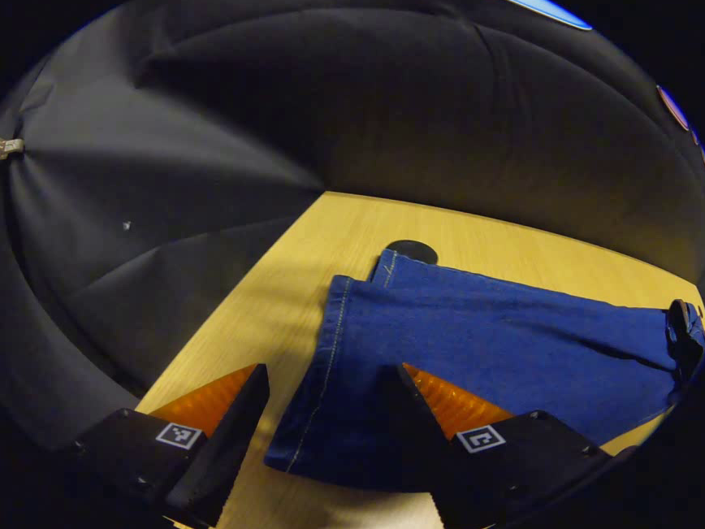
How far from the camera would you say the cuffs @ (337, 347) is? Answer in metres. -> Approximately 0.179m.
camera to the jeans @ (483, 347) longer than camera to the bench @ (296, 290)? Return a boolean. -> False
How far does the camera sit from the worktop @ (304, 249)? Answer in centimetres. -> Approximately 28.2cm.
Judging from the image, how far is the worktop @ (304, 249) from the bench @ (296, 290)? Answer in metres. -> Approximately 0.071m.
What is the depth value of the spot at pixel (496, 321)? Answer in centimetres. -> Approximately 19.8cm.
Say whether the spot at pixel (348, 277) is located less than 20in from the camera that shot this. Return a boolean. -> True
